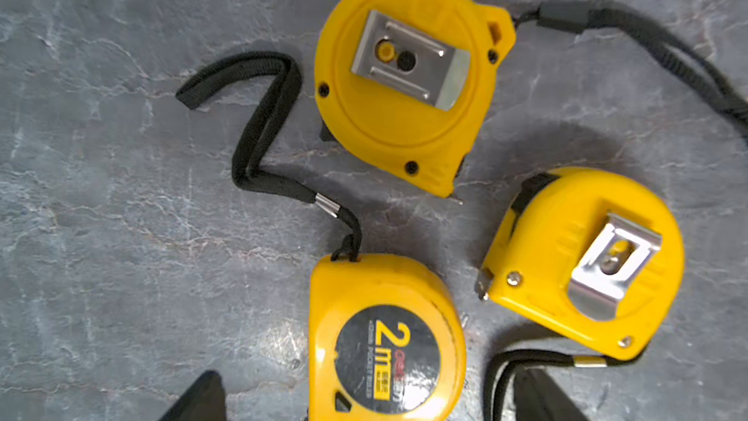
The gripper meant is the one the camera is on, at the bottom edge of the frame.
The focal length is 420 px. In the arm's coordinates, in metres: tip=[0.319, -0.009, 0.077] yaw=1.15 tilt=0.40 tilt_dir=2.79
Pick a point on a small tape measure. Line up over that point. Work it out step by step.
Small tape measure: at (385, 330)
Spot straight below the gripper: (367, 314)
Error right in the image: about 0.006 m
Error up in the image: about -0.005 m
Image right, in the arm's axes = (cos(yaw), sin(yaw)) = (cos(1.15), sin(1.15)) = (0.408, 0.913)
Image up, in the arm's axes = (-sin(yaw), cos(yaw)) = (-0.913, 0.408)
Move = error right * image right + error up * image up = 0.006 * (0.408, 0.913) + (-0.005) * (-0.913, 0.408) = (0.007, 0.003) m
Goal = tip + move = (0.319, -0.009) + (0.007, 0.003) = (0.326, -0.006) m
Distance to move = sqrt(0.007^2 + 0.003^2) = 0.008 m
Lined up already (within 0.02 m)? 0.008 < 0.02, so yes
